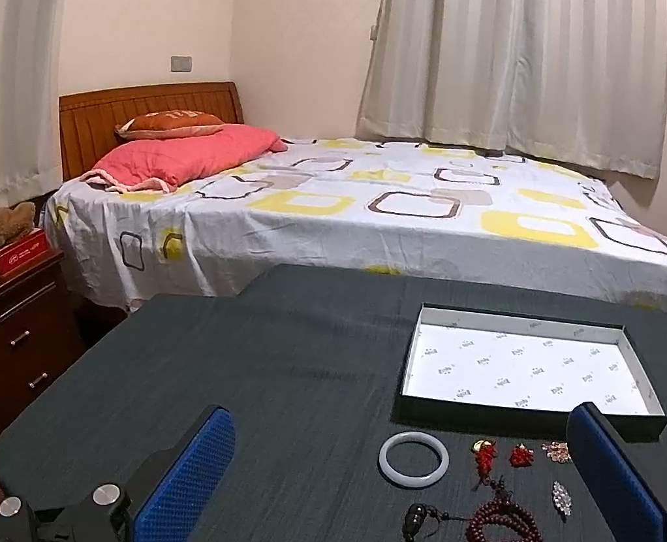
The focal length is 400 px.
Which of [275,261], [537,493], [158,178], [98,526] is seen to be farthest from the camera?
[158,178]

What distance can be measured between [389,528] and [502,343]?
13.18 inches

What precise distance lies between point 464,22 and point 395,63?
42.7 centimetres

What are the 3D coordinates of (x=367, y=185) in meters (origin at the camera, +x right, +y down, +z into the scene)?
(0.096, -0.255, 1.189)

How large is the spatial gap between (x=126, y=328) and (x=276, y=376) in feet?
0.971

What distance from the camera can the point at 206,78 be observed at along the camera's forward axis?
2099 mm

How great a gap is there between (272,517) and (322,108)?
7.304 ft

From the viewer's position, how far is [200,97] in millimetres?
2012

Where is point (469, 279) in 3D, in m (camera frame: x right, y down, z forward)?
(0.270, 0.016, 0.772)

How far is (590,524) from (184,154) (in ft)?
4.862

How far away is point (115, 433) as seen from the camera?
0.394 meters

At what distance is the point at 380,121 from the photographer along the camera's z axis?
6.810 ft

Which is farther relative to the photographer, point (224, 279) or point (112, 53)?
point (112, 53)

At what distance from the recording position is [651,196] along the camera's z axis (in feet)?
5.644

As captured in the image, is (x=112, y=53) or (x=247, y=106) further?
(x=247, y=106)

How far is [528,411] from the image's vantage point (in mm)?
369

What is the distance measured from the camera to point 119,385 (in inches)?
18.63

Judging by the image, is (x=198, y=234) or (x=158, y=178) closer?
(x=198, y=234)

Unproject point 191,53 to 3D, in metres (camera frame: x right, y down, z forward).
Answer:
(-0.835, -1.200, 1.920)

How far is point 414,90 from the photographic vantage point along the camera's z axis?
77.11 inches

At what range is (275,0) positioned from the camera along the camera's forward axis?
2032 mm

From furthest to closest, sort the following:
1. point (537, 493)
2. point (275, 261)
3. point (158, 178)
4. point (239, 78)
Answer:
1. point (239, 78)
2. point (158, 178)
3. point (275, 261)
4. point (537, 493)

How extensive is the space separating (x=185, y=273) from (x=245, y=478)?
734mm
